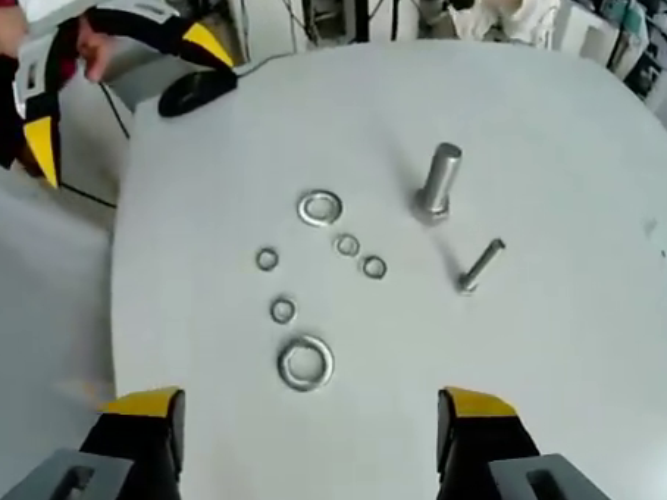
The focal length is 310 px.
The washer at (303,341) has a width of 3 cm.
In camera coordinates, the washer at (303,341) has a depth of 19 cm.
